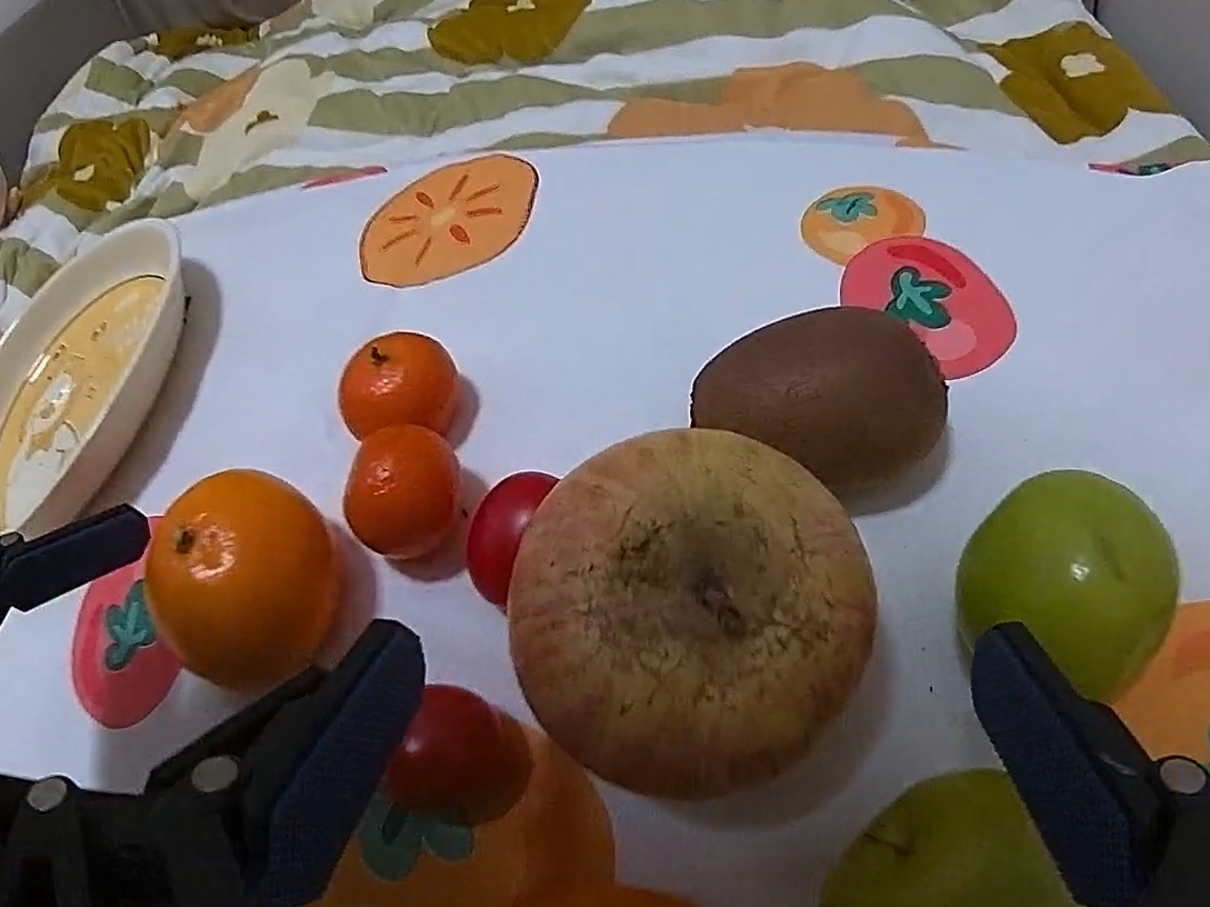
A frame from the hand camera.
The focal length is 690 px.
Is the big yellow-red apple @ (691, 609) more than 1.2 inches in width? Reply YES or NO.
YES.
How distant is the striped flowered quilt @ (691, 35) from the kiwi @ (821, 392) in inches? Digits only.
24.9
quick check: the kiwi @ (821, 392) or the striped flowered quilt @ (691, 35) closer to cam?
kiwi
